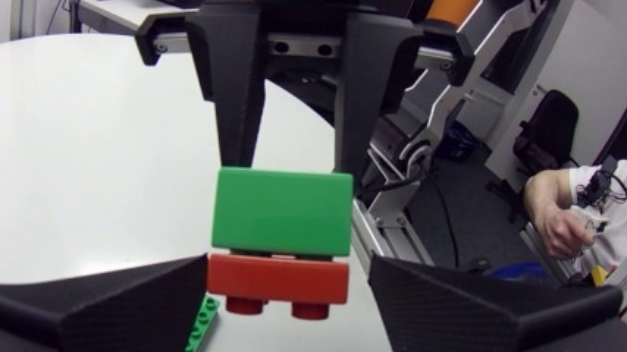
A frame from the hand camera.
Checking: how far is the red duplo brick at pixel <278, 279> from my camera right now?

0.072 m

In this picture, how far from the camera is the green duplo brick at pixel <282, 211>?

0.074 m

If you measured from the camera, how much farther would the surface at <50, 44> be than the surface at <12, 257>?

0.324 m

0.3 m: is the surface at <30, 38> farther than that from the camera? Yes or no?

Yes

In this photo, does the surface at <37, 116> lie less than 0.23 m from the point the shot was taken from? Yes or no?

No

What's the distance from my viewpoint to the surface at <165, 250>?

0.308 m

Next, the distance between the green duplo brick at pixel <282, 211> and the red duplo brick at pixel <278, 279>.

0.015 m

